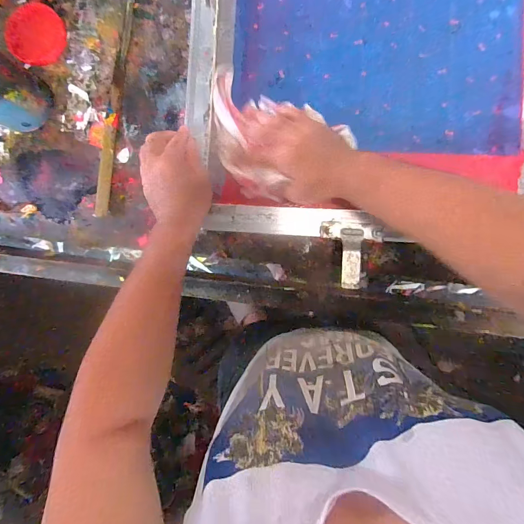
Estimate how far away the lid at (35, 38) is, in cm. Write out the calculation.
Endpoints: (35, 1), (35, 66)
True size ≈ 10.4 cm
Apparent size = 66 - 1 = 65 px
Focal length ≈ 320 px
Depth = focal length × true size / apparent size = 320 × 10.4 / 65 = 51.2 cm
